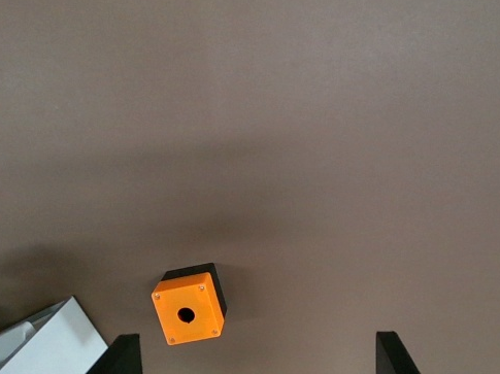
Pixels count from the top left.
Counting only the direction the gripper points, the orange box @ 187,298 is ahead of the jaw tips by 13.0 in.
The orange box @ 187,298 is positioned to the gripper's left.
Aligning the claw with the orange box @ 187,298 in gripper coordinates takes 4.3 in left and 4.4 in down.
